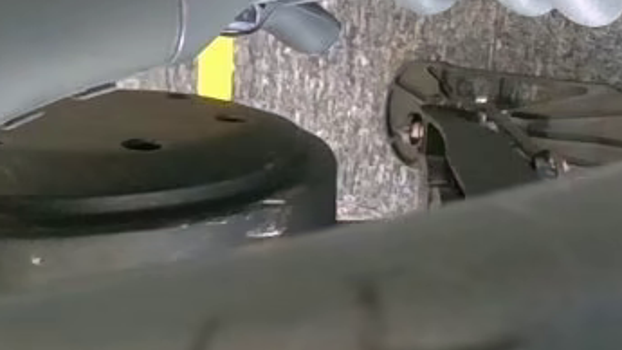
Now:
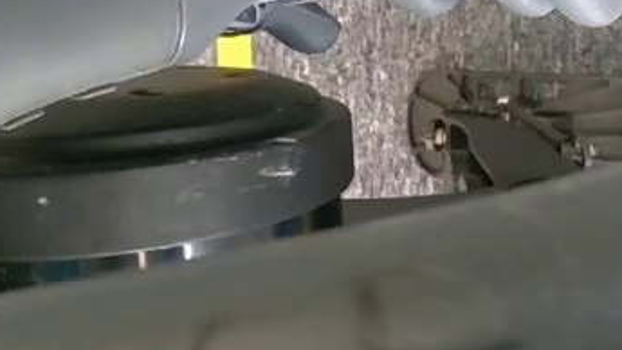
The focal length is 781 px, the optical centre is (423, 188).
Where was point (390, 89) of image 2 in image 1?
[370, 75]
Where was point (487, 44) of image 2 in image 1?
[470, 39]
